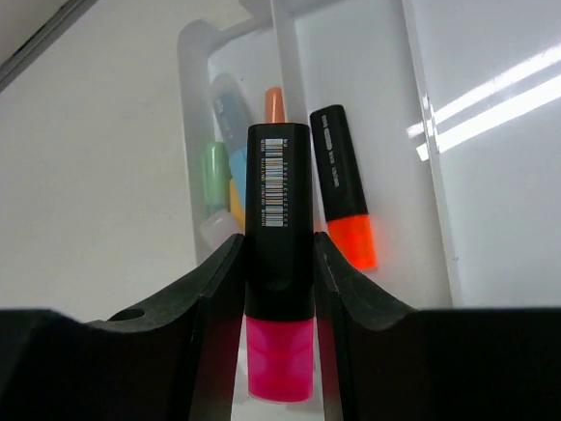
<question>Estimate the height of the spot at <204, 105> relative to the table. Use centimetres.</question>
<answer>2.0cm</answer>
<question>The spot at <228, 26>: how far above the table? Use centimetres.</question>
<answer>1.9cm</answer>
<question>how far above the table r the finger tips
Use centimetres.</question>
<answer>10.9cm</answer>
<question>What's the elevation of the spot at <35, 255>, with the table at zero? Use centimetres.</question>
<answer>0.0cm</answer>
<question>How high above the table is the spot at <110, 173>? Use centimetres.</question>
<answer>0.0cm</answer>
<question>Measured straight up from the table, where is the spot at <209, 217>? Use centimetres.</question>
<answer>2.7cm</answer>
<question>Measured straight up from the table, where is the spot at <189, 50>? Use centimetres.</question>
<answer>2.9cm</answer>
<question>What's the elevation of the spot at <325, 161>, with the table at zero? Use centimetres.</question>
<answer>2.1cm</answer>
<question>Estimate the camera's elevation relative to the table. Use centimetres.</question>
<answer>24.1cm</answer>
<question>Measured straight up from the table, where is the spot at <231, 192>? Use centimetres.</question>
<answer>2.6cm</answer>
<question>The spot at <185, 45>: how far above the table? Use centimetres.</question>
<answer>3.5cm</answer>
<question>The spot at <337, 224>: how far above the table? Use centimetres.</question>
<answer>2.1cm</answer>
